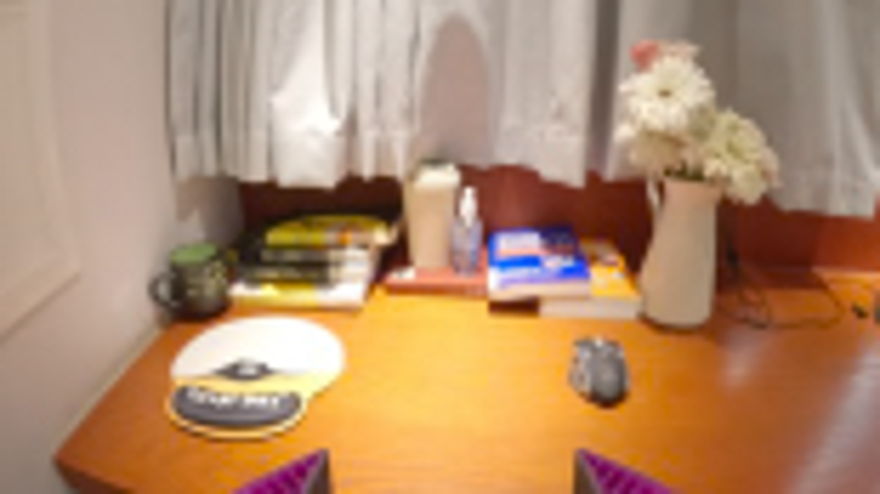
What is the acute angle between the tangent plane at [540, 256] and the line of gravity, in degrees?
84 degrees
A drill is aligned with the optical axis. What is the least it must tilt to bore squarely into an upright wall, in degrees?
23 degrees
